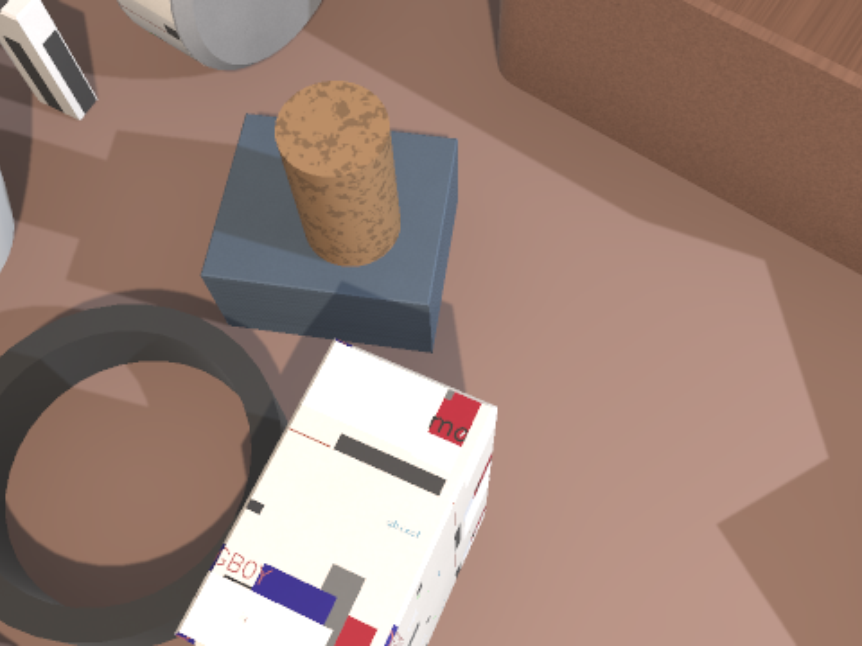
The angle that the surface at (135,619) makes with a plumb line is 90 deg.
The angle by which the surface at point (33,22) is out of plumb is 0 deg.
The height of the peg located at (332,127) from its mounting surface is 4.7 centimetres.
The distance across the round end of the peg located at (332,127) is 2.7 centimetres.
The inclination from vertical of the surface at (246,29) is 0 deg.
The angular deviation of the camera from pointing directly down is 23 deg.
